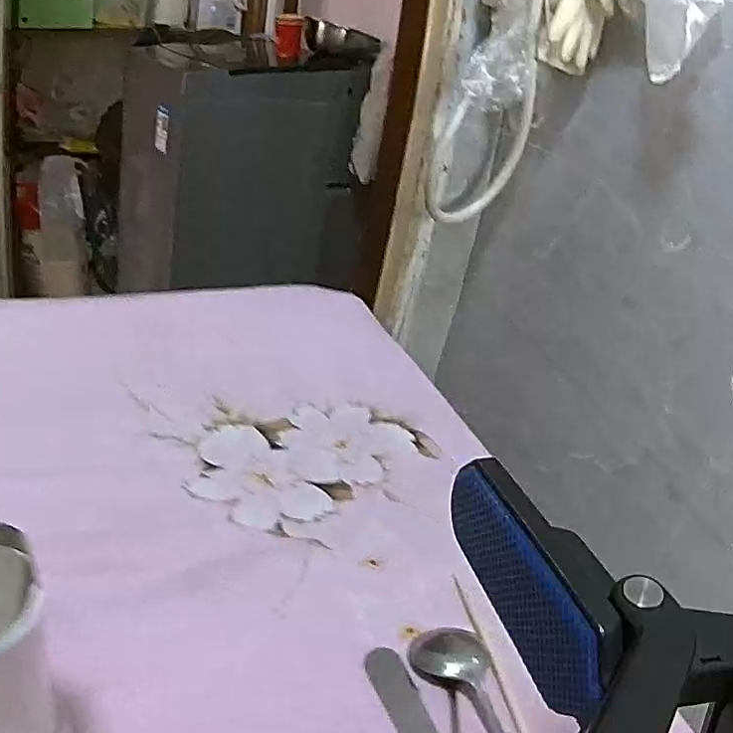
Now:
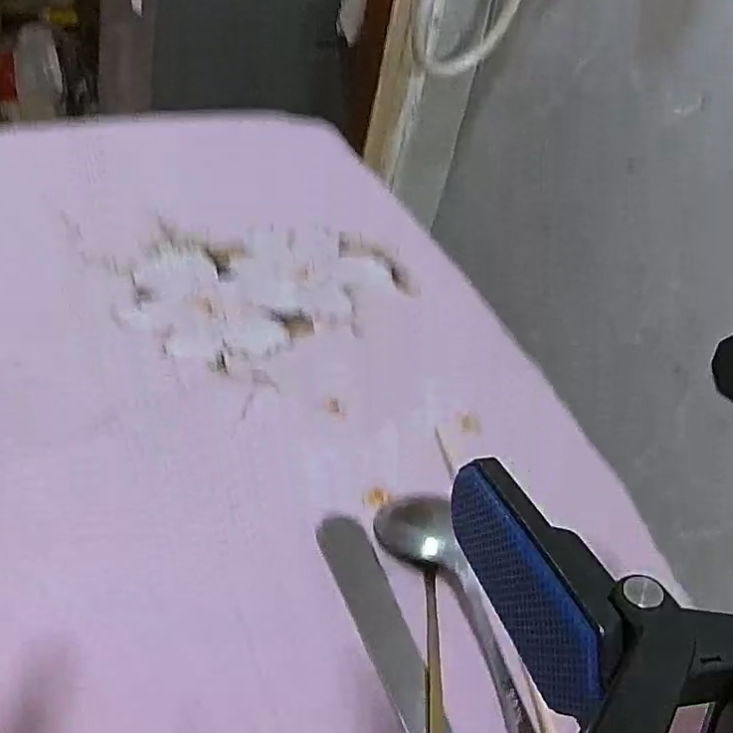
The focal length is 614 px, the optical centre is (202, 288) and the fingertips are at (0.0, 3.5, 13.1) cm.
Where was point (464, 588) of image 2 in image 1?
[480, 698]
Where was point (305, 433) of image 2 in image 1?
[351, 583]
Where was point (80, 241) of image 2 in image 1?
[147, 416]
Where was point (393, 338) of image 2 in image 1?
[419, 498]
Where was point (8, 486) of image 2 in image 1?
[99, 633]
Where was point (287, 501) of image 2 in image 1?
[339, 641]
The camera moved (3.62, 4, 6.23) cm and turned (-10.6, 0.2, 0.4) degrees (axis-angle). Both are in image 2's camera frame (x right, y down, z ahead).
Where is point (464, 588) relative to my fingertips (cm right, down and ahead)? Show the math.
In image 1: (480, 698)
Lens distortion: too large to triangulate
Depth by eye ≈ 20.8 cm
Right of the camera ≈ 10.5 cm
Down from the camera ≈ 12.0 cm
From the fingertips = (right, down, depth) − fingertips = (10.5, 12.0, 20.8) − (0.0, 3.5, 13.1) = (10.5, 8.5, 7.7) cm
Between the fingers? no
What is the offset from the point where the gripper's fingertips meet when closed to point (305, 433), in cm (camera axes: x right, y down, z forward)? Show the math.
In image 1: (351, 583)
Lens distortion: too large to triangulate
Depth by eye ≈ 27.0 cm
Right of the camera ≈ 4.7 cm
Down from the camera ≈ 6.6 cm
From the fingertips = (right, down, depth) − fingertips = (4.7, 6.6, 27.0) − (0.0, 3.5, 13.1) = (4.7, 3.1, 13.9) cm
Between the fingers? no
